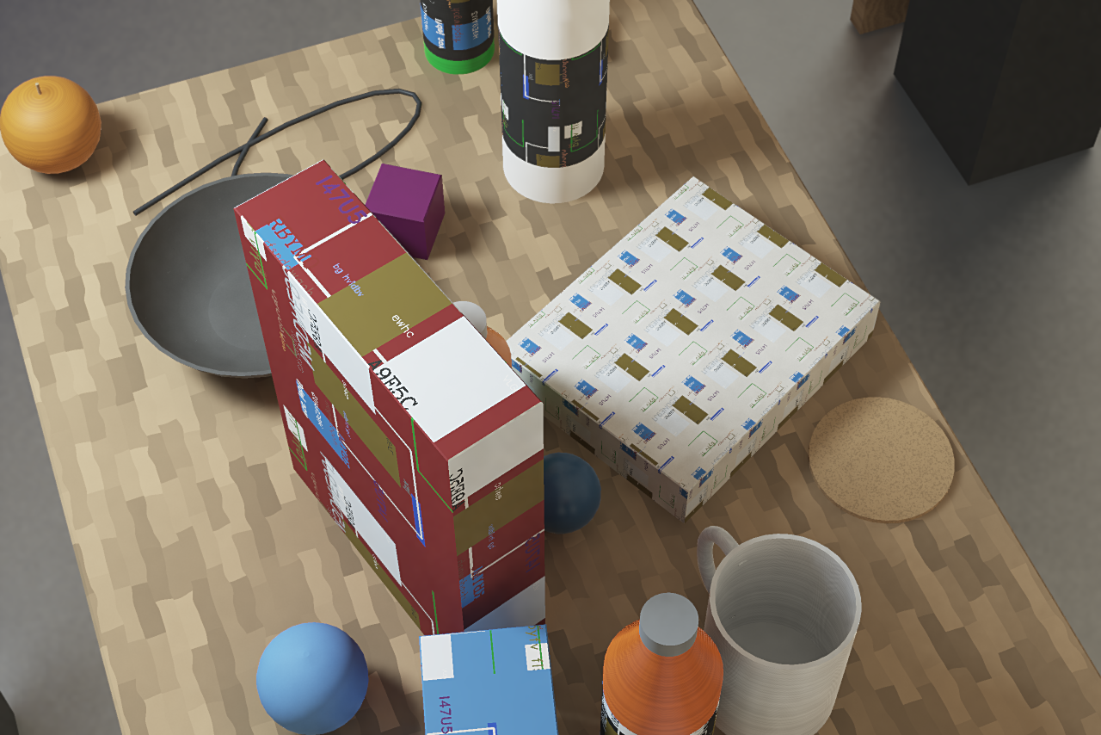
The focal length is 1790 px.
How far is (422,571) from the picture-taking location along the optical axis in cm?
104.5

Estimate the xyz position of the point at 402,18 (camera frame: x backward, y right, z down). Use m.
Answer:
(-2.753, -0.226, -0.535)

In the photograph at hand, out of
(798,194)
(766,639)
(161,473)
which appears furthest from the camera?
(798,194)

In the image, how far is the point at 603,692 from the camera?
3.216 feet

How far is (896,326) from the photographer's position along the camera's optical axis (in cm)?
242.1

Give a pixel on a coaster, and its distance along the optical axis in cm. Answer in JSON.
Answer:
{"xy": [881, 460], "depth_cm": 119.8}

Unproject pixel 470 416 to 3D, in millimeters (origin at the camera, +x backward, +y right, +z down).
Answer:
(-898, -40, 24)

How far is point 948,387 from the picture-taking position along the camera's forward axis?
2.364 m

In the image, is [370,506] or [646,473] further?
[646,473]

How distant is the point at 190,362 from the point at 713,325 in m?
0.351

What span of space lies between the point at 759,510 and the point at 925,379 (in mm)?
1245

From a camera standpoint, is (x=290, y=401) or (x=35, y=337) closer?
(x=290, y=401)

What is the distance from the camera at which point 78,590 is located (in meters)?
2.197

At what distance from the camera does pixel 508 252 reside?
130.4cm

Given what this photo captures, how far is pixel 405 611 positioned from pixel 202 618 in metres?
0.129

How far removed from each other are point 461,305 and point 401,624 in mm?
206

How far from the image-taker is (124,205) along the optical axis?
1.330 metres

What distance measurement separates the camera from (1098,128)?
2.563m
